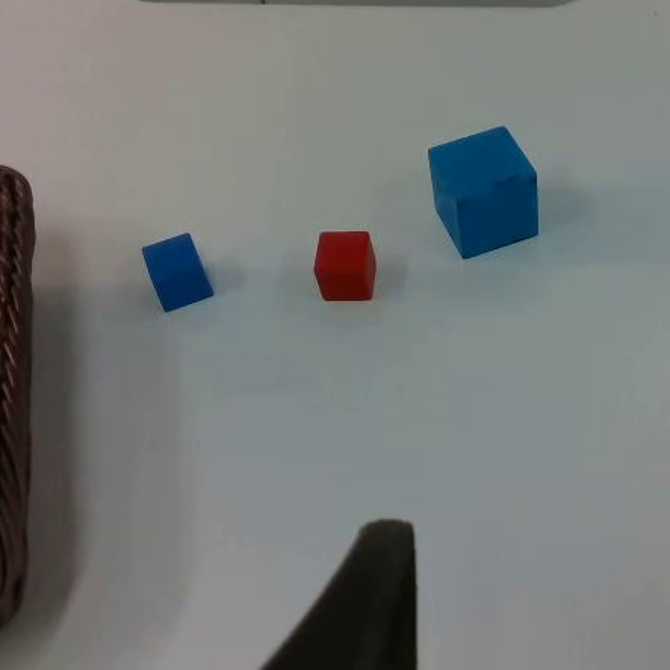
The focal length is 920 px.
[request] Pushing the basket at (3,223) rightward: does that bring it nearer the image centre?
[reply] Yes.
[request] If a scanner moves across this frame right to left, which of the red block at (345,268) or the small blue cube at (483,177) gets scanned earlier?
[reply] The small blue cube.
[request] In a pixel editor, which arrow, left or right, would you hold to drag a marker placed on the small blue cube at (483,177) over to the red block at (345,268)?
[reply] Left.
